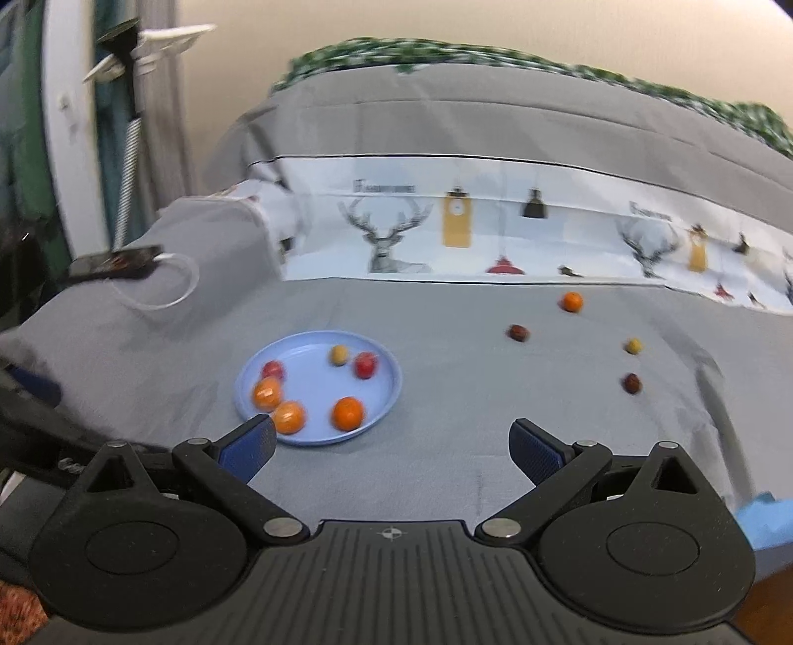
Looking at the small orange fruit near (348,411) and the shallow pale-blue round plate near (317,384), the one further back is the shallow pale-blue round plate.
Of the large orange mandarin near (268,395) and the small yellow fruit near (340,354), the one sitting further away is the small yellow fruit.
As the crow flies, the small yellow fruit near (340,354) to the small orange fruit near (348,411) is 4 inches.
